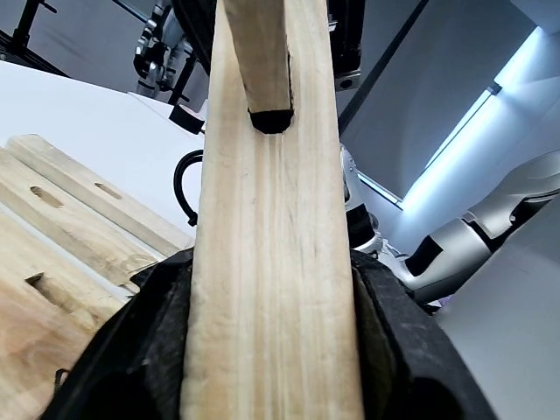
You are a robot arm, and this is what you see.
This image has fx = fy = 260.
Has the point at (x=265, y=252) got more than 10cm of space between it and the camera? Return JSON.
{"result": false}

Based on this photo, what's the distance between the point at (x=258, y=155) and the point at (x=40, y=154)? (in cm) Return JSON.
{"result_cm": 31.5}

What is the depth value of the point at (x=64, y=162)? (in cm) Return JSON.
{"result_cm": 28.7}

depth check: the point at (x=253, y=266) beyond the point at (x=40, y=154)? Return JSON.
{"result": false}

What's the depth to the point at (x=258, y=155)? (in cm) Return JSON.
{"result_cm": 8.1}

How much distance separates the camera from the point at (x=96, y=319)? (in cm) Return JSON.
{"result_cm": 16.7}

